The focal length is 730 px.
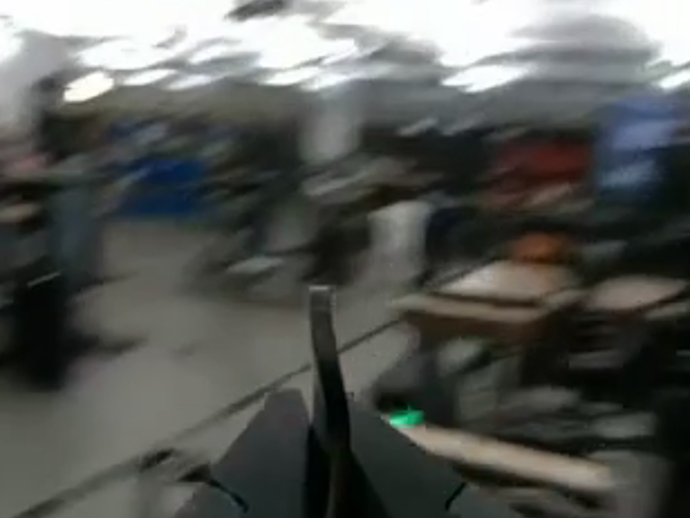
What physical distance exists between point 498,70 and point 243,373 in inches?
100.38

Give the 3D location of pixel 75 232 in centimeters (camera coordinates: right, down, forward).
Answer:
(-159.7, -16.1, 413.4)

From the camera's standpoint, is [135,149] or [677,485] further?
[135,149]

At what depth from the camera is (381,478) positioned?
2.98 inches

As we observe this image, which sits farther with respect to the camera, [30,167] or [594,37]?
[594,37]

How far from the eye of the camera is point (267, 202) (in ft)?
16.505

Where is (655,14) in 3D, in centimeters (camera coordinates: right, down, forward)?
(181.4, -144.2, 464.1)

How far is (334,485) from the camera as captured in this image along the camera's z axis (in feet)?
0.280

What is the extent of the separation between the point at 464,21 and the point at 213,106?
1702 mm

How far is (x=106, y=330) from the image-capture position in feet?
14.085

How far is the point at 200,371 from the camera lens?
12.635 ft

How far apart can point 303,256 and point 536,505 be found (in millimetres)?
4417

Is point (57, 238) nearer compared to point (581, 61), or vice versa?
point (57, 238)

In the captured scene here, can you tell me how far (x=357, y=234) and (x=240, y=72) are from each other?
1.334 m

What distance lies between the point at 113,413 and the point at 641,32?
150.57 inches

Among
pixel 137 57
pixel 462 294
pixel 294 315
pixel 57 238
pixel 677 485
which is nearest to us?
pixel 677 485

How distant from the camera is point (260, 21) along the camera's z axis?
4.859 metres

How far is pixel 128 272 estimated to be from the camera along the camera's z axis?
497.4 centimetres

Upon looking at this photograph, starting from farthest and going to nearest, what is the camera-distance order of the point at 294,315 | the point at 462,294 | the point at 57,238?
the point at 294,315 > the point at 57,238 > the point at 462,294

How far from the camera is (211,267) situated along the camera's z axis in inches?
200.89

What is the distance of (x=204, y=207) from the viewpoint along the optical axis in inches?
196.57

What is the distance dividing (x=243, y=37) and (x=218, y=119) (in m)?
0.565

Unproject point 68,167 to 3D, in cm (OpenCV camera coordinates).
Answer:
(-168.3, -56.0, 426.1)
